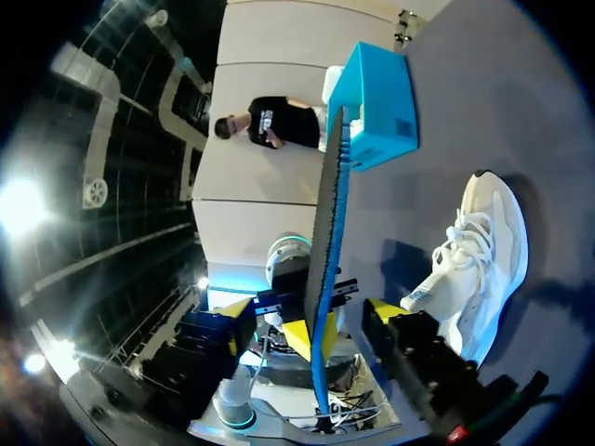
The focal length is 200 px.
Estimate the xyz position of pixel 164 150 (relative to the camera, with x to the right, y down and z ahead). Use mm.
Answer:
(-3726, -1986, 3669)

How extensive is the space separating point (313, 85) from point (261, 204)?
1.281 meters

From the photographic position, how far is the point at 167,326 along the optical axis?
3.857 meters

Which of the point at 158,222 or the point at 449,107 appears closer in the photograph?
the point at 449,107

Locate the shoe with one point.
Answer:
[479,269]

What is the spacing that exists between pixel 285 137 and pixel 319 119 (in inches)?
13.35

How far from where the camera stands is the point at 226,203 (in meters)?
1.589

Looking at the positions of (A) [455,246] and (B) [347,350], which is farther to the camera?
(B) [347,350]

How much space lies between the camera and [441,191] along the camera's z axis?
30.6 centimetres

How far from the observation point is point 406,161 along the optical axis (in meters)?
0.416

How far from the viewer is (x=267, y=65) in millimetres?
1378

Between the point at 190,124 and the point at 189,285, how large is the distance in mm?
4983

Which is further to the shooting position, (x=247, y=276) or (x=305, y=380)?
(x=305, y=380)

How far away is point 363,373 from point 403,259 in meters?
2.363

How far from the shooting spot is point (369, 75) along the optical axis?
328 millimetres

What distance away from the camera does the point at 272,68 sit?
1401mm

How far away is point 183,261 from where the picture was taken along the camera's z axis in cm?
498.5

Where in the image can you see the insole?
[325,224]

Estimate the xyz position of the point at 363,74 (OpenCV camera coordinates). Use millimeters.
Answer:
(118, -345, 326)
